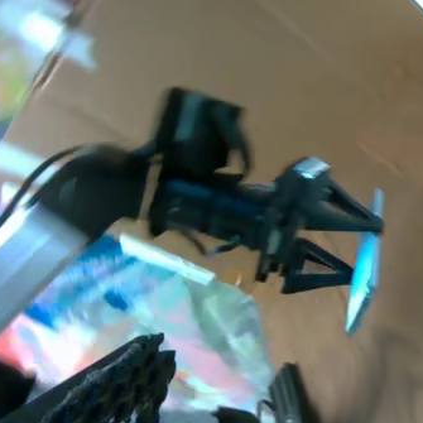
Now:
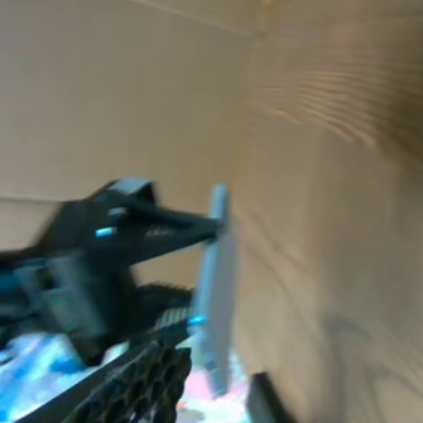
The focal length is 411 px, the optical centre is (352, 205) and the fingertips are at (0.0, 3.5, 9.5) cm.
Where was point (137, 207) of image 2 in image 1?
[338, 192]
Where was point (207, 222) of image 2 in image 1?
[377, 219]
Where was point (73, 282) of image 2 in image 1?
[298, 225]
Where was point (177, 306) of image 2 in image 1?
[319, 261]
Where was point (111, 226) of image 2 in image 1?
[325, 200]
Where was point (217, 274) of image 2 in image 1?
[380, 258]
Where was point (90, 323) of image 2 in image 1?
[285, 255]
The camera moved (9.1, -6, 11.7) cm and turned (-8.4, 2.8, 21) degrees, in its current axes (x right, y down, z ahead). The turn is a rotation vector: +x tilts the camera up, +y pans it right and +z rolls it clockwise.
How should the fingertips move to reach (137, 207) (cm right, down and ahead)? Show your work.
In image 1: (338, 192)
Lens distortion: small
Corrected for the turn = (338, 192) rotated by (8.4, -2.8, -21) degrees = (303, 142)
Disparity in x = 303 - 137 = 166 px
Pixels from centre = 303 - 352 = -49 px
Depth = (focal length · move right - pixels from centre · move ahead) / disparity = (411 · 9.1 - (-49) · 11.7) / 166 = (3740.1 - (-573.3)) / 166 = 4313.4 / 166 = 26.0 cm
Right of the camera = (x - centre x) · depth / focal length = (137 - 352) · 26.0 / 411 = -13.6 cm
Down from the camera = (y - centre y) · depth / focal length = (207 - 205) · 26.0 / 411 = 0.1 cm
From the fingertips = (right, down, depth) - fingertips = (-13.6, 0.1, 26.0) - (0.0, 3.5, 9.5) = (-13.6, -3.4, 16.5) cm
Between the fingers? no
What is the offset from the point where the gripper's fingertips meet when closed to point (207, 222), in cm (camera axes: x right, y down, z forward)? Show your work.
In image 1: (377, 219)
Lens distortion: small
Corrected for the turn = (377, 219) rotated by (8.4, -2.8, -21) degrees = (350, 154)
Disparity in x = 350 - 207 = 143 px
Pixels from centre = 350 - 352 = -2 px
Depth = (focal length · move right - pixels from centre · move ahead) / disparity = (411 · 9.1 - (-2) · 11.7) / 143 = (3740.1 - (-23.4)) / 143 = 3763.5 / 143 = 26.3 cm
Right of the camera = (x - centre x) · depth / focal length = (207 - 352) · 26.3 / 411 = -9.3 cm
Down from the camera = (y - centre y) · depth / focal length = (222 - 205) · 26.3 / 411 = 1.1 cm
From the fingertips = (right, down, depth) - fingertips = (-9.3, 1.1, 26.3) - (0.0, 3.5, 9.5) = (-9.3, -2.4, 16.8) cm
Between the fingers? no
